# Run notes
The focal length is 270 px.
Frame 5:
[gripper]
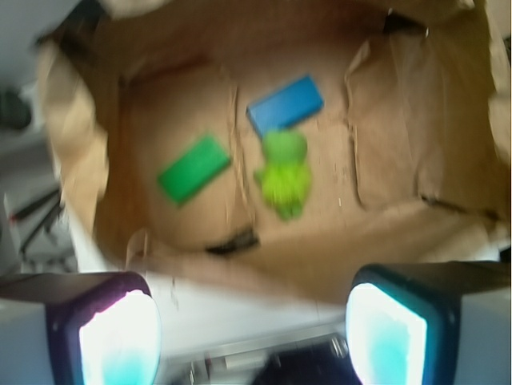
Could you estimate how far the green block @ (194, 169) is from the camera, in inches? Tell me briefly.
Looks like 9.3 in.
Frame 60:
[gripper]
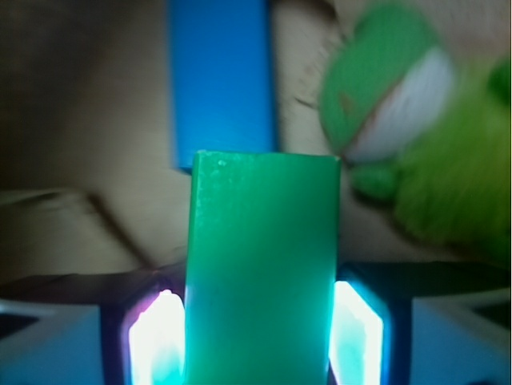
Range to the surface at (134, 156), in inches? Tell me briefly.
Somewhere near 4.4 in.
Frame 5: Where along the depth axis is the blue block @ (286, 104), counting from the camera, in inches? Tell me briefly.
I'd say 9.2 in.
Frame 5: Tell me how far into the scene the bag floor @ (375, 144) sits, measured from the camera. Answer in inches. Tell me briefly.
That's 9.8 in.
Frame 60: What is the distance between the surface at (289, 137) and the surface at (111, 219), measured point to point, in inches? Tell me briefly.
It's about 3.1 in.
